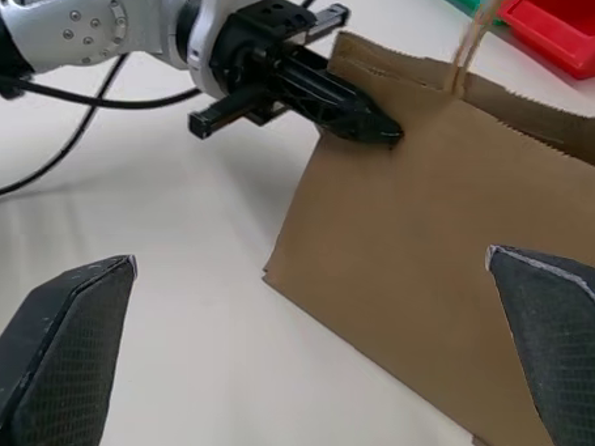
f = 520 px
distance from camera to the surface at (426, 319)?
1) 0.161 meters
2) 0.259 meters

2)

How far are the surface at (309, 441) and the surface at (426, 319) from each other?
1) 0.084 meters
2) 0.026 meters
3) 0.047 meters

1)

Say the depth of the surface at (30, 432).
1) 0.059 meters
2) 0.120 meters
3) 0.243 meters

1)

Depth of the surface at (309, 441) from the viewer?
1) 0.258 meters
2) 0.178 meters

1)

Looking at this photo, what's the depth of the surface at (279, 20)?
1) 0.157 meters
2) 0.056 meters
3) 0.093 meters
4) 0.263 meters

4)

